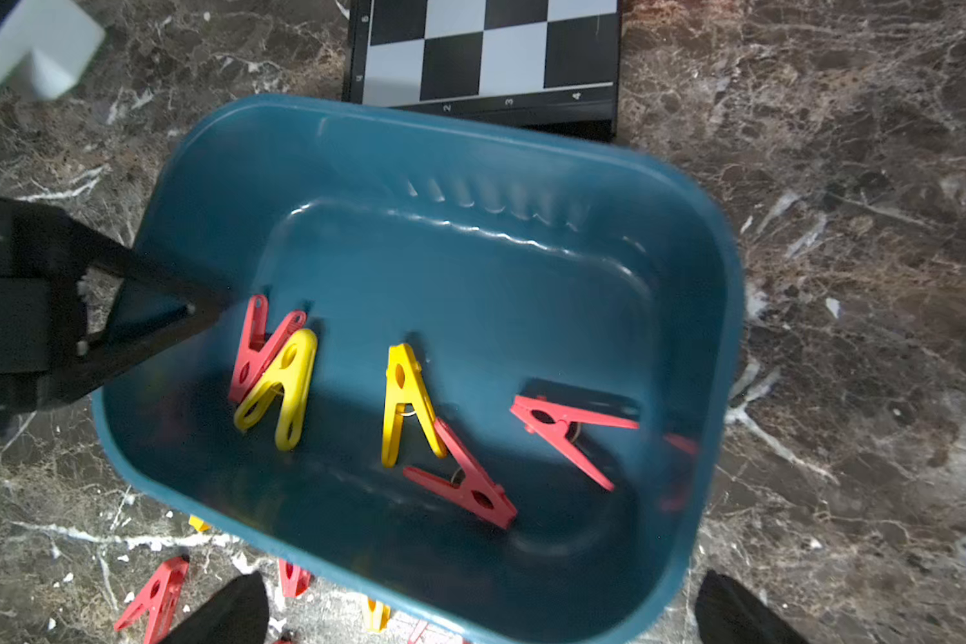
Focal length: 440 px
**Question:** Vertical offset of the storage box seen at (470, 267) w.r.t. gripper axis, end-effector frame.
**Answer:** 0.7 inches up

**Question:** How deep is the storage box seen at (470, 267) relative to the fingertips, in the gripper's pointing direction?
Options: 6.3 inches | 4.3 inches
**Answer:** 6.3 inches

**Question:** Quick one: lateral offset from the jaws to the storage box seen at (470, 267)?
**Answer:** 0.2 inches to the left

